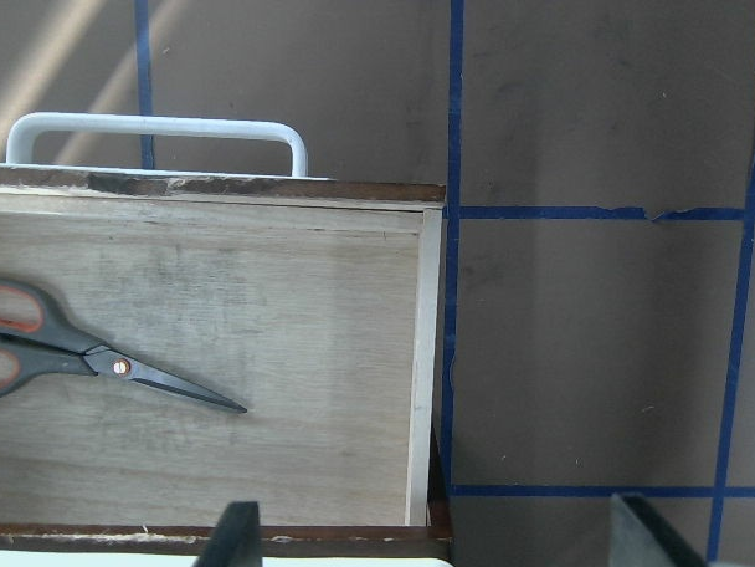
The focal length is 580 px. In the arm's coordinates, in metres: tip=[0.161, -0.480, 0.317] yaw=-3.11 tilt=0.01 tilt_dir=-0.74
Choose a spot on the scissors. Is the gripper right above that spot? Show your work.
Scissors: pixel (40, 342)
Spot straight below the gripper: (414, 374)
Offset right in the image ~ -0.229 m
Offset up in the image ~ 0.017 m
Image right, in the arm's axes = (cos(yaw), sin(yaw)) = (cos(-3.11), sin(-3.11)) = (-1.000, -0.032)
Image up, in the arm's axes = (-sin(yaw), cos(yaw)) = (0.032, -1.000)
Move = offset right * image right + offset up * image up = -0.229 * (-1.000, -0.032) + 0.017 * (0.032, -1.000) = (0.230, -0.010) m
Goal = tip + move = (0.161, -0.480) + (0.230, -0.010) = (0.391, -0.490) m
Distance to move = sqrt(0.230**2 + (-0.010)**2) = 0.230 m
Lined up (within 0.02 m)? 0.230 >= 0.02, so no
